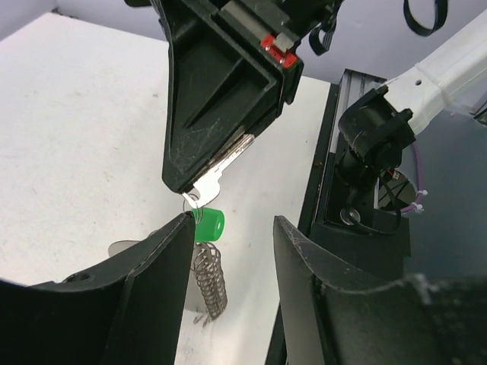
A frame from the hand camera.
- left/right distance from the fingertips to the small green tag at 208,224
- left 0.6 inches
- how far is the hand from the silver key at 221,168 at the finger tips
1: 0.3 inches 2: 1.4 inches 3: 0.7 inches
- 2
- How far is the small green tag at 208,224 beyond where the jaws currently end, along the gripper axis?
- 0.6 inches
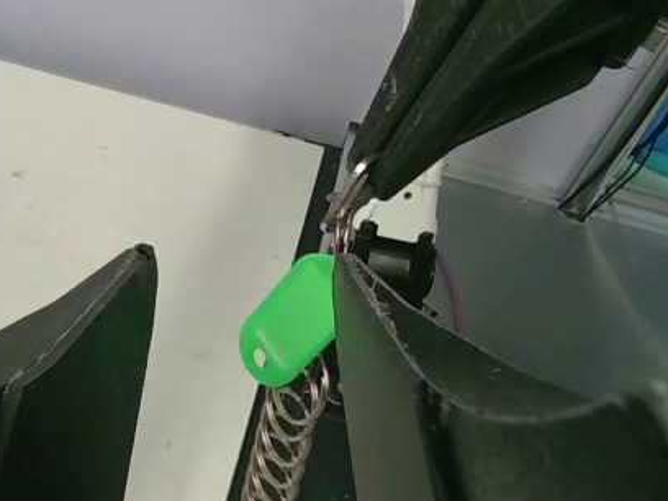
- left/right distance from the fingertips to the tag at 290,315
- right 0.5 inches
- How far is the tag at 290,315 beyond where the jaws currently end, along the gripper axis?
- 0.3 inches
